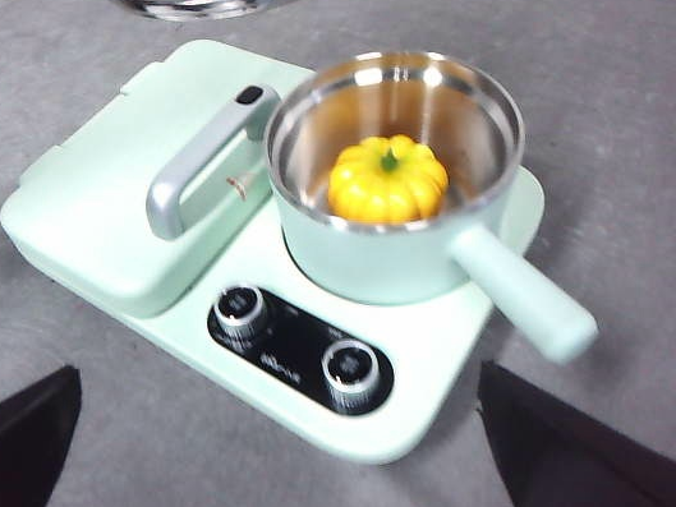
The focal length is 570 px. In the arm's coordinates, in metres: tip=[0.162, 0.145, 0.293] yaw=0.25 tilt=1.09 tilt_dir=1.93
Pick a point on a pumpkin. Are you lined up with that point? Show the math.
Pumpkin: at (387, 179)
Where the gripper would land if lowered straight down: below the picture
Error right in the picture: about 0.041 m
Error up in the picture: about 0.221 m
Picture right, in the arm's axes = (cos(yaw), sin(yaw)) = (cos(0.25), sin(0.25)) = (0.969, 0.247)
Picture up, in the arm's axes = (-sin(yaw), cos(yaw)) = (-0.247, 0.969)
Move = error right * picture right + error up * picture up = 0.041 * (0.969, 0.247) + 0.221 * (-0.247, 0.969) = (-0.015, 0.224) m
New position = tip + move = (0.162, 0.145) + (-0.015, 0.224) = (0.147, 0.369) m
Length of the move = sqrt((-0.015)^2 + 0.224^2) = 0.225 m
Lined up (within 0.02 m)? 0.225 >= 0.02, so no
